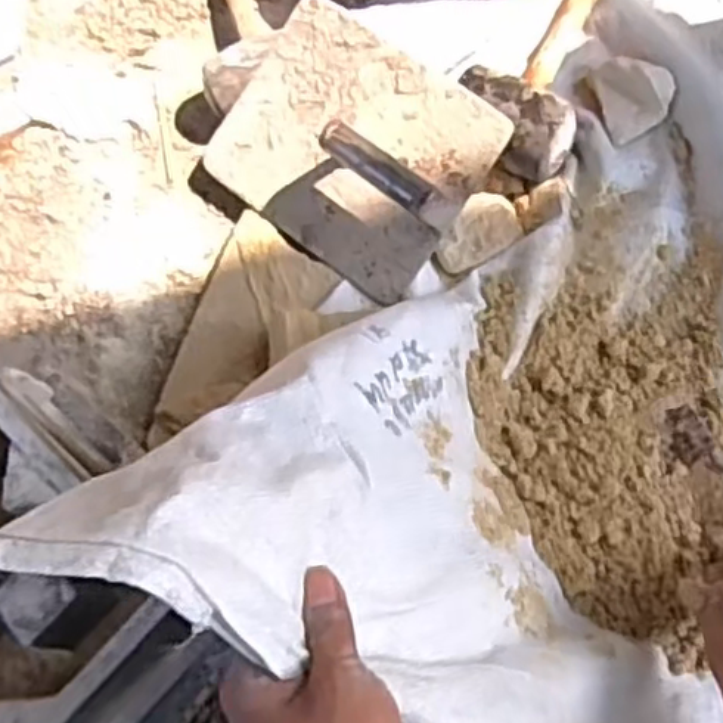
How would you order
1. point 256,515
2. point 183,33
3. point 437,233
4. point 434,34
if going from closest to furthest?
point 256,515 → point 437,233 → point 434,34 → point 183,33

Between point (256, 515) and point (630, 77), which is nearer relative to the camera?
point (256, 515)

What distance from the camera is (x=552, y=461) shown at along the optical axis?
0.627 m

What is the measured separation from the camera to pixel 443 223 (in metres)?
0.672

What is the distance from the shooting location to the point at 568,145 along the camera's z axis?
691 millimetres

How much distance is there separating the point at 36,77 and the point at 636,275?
0.552 metres

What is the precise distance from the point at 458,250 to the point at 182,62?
318 millimetres

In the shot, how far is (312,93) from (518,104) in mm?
163

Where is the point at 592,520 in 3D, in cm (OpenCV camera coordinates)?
(15.4, 10.4, 60.7)

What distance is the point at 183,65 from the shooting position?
0.824 metres

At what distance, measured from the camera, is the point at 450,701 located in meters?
0.450

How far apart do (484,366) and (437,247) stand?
99 mm

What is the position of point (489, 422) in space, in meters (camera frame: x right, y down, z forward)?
(0.091, 0.042, 0.651)

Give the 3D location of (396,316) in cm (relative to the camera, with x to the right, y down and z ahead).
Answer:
(2.4, -3.1, 61.2)

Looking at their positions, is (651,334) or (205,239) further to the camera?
(205,239)

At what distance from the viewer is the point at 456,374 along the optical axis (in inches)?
25.27

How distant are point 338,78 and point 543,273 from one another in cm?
22.1

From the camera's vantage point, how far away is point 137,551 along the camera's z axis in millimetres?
373

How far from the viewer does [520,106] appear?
2.247 ft

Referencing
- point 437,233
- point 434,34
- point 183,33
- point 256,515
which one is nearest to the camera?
point 256,515

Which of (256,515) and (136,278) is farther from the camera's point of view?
(136,278)

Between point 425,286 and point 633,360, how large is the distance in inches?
6.59

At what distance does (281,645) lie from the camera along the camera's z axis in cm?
40.5
